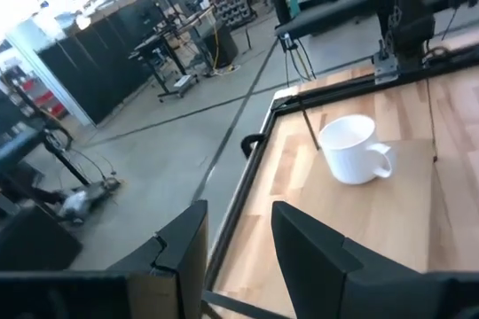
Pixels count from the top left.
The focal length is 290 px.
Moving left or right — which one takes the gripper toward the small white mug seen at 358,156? Right.
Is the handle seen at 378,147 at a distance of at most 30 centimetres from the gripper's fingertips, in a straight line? No.
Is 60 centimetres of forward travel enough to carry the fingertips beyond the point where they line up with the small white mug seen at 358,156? Yes.
